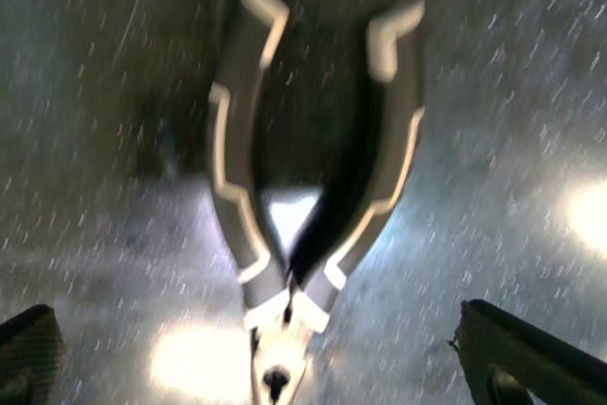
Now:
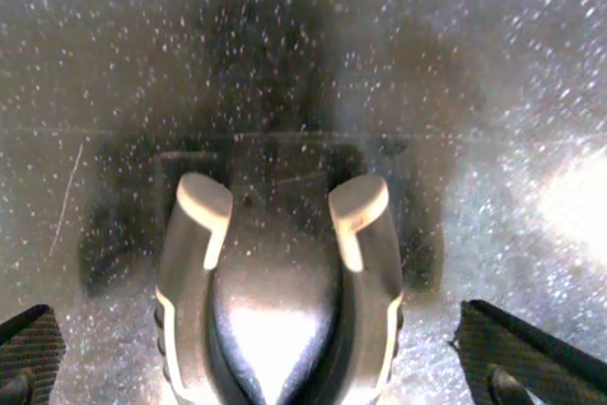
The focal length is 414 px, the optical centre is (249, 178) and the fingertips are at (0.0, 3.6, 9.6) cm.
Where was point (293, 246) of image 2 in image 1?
[328, 77]
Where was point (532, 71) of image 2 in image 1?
out of view
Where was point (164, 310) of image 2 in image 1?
[219, 103]
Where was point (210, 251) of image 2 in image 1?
[268, 46]
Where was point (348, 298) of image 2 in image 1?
[373, 124]
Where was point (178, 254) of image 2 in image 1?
[240, 43]
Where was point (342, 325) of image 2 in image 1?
[364, 152]
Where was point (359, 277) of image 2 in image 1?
[389, 90]
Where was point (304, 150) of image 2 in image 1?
out of view
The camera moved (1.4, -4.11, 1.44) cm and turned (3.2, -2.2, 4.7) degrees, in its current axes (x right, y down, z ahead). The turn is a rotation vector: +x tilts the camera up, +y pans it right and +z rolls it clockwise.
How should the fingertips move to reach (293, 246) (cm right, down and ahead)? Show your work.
Same point in image 1: (328, 77)
Lens distortion: small
With the camera's turn undone = (328, 77) rotated by (-3.2, 2.2, -4.7) degrees = (336, 94)
Parallax in y = 94 - 246 = -152 px
Pixels from centre = 94 - 178 = -84 px
Depth = (focal length · move down - pixels from centre · move ahead) / parallax = (414 · (-4.11) - (-84) · 1.44) / (-152) = (-1701.54 - (-120.96)) / (-152) = -1580.58 / (-152) = 10.4 cm
Right of the camera = (x - centre x) · depth / focal length = (293 - 249) · 10.4 / 414 = 1.1 cm
Down from the camera = (y - centre y) · depth / focal length = (246 - 178) · 10.4 / 414 = 1.7 cm
Offset = (right, down, depth) - fingertips = (1.1, 1.7, 10.4) - (0.0, 3.6, 9.6) = (1.1, -1.9, 0.8) cm
Between the fingers? no
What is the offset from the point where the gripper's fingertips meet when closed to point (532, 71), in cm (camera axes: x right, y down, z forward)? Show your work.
Same point in image 1: out of view, so can't triangulate
Estimated depth ≈ 8.8 cm
Right of the camera = (x - centre x) · depth / focal length = (532 - 249) · 8.8 / 414 = 6.0 cm
Down from the camera = (y - centre y) · depth / focal length = (71 - 178) · 8.8 / 414 = -2.3 cm
Offset = (right, down, depth) - fingertips = (6.0, -2.3, 8.8) - (0.0, 3.6, 9.6) = (6.0, -5.9, -0.8) cm
Between the fingers? no
